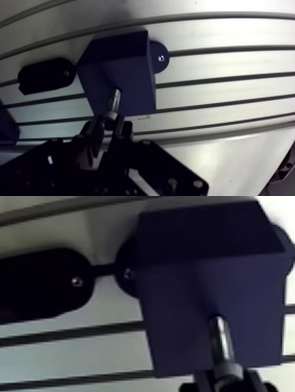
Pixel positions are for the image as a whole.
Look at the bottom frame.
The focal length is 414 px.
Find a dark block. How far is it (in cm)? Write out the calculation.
Pixel: (200, 270)
Edge pixels: (135, 296), (285, 280)
Size in the image = sqrt((285 - 135)**2 + (296 - 280)**2) = 151 px
Real size ~ 7.5 cm
Depth = focal length * real size / size in the image = 414 * 7.5 / 151 = 20.6 cm
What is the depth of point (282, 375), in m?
0.34
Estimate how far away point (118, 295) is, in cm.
28.6
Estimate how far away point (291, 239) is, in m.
0.25
